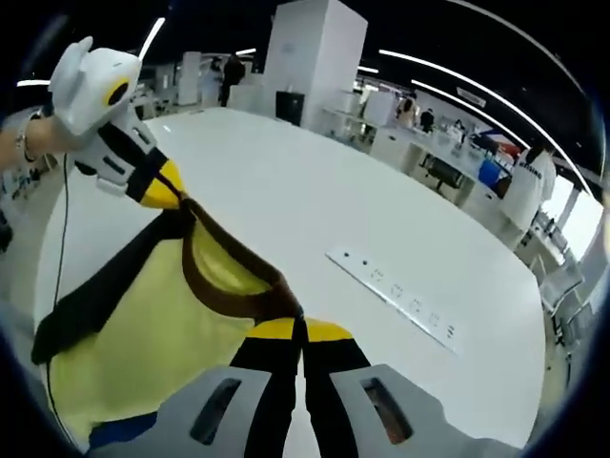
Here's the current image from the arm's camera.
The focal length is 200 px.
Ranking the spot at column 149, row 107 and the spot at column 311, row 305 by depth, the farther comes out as the spot at column 149, row 107.
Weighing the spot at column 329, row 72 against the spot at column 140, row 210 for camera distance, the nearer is the spot at column 140, row 210.
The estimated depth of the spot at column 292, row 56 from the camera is 204 cm.
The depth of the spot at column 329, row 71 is 210 cm.
